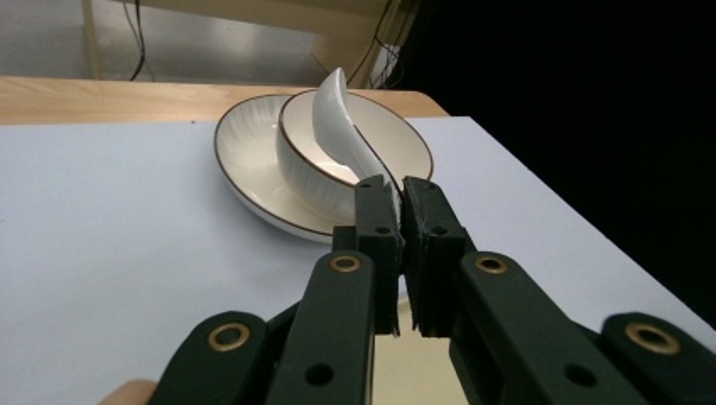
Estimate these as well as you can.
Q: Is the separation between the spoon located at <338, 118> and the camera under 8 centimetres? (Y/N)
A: N
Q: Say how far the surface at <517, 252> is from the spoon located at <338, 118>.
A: 268 millimetres
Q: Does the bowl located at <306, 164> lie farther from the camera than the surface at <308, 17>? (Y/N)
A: N
